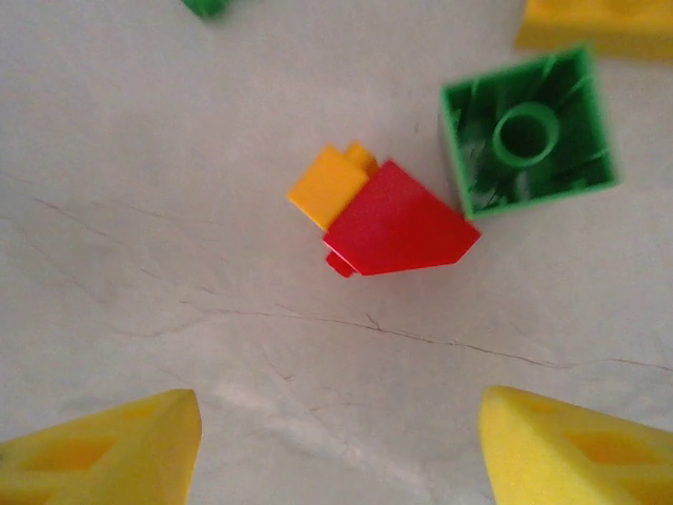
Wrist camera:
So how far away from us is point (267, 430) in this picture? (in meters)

0.154 m

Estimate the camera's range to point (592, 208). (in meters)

0.125 m

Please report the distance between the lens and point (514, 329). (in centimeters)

13.2 cm

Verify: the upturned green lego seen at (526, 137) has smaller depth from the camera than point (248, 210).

yes

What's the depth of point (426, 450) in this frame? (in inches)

5.5 in

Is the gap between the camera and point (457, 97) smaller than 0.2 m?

yes

